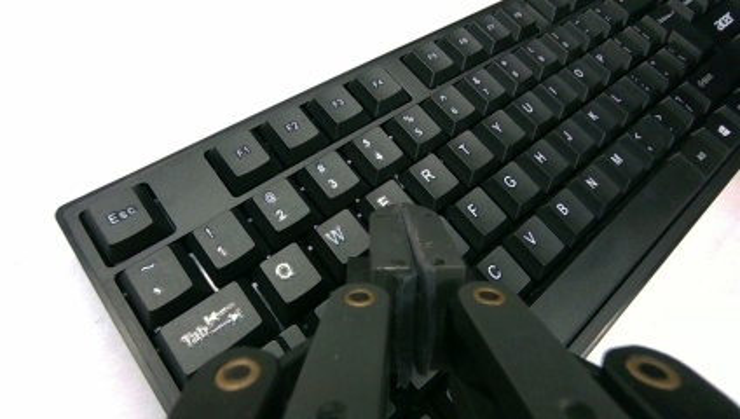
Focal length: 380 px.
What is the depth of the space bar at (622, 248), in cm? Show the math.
Actual span: about 1.5 cm
Opposite edges: (602, 231), (636, 261)
Span in the image = sqrt((636 - 602)^2 + (261 - 231)^2) = 45 px
Depth = focal length * actual span / span in the image = 380 * 1.5 / 45 = 12.7 cm
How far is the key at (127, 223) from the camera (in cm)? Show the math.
Actual span: about 1.9 cm
Opposite edges: (110, 192), (141, 249)
Span in the image = sqrt((141 - 110)^2 + (249 - 192)^2) = 65 px
Depth = focal length * actual span / span in the image = 380 * 1.9 / 65 = 11.1 cm
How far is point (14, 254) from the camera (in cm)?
11.6
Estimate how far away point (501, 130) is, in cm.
14.2
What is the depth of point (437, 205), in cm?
12.5
